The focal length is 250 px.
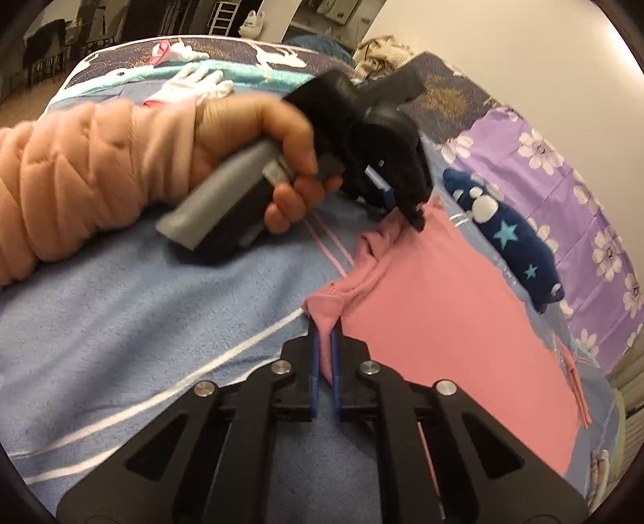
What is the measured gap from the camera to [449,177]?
1.699 ft

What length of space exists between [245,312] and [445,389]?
9.3 cm

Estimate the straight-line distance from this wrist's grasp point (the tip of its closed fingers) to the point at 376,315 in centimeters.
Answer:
3.2

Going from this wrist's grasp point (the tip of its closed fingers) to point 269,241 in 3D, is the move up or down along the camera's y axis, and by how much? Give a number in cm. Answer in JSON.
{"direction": "up", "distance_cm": 4.5}

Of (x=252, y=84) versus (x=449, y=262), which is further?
(x=252, y=84)

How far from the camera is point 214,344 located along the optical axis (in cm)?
9.7

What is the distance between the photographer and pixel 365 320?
5.30 inches

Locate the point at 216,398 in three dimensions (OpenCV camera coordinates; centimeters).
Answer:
(-3.4, 4.6, 6.5)

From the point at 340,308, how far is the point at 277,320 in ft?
0.106

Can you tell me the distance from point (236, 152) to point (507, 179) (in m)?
1.101

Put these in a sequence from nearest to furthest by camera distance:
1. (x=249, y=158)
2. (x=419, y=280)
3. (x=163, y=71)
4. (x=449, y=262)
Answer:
(x=249, y=158) → (x=419, y=280) → (x=449, y=262) → (x=163, y=71)

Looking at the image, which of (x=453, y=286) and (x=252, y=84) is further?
(x=252, y=84)

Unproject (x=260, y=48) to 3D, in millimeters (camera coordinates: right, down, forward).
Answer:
(-188, -624, 540)

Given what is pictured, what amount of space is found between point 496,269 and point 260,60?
27.49 inches

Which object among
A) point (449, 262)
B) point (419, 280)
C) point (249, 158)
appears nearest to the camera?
point (249, 158)

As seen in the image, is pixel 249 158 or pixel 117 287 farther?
pixel 249 158

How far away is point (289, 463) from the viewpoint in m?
0.075

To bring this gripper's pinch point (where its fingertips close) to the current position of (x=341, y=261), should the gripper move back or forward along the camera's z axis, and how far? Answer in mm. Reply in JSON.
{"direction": "forward", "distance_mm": 37}

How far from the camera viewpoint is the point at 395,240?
194 mm

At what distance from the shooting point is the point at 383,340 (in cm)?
13.0

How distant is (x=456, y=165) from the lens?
0.868 meters

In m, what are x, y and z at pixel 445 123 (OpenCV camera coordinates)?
(0.565, -0.607, 0.926)

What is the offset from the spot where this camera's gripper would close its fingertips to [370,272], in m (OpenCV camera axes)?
(0.030, -0.026, 0.031)

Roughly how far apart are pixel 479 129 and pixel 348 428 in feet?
4.042

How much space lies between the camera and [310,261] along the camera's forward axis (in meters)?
0.154

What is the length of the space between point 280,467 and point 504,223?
1.658ft

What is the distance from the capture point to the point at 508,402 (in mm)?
129
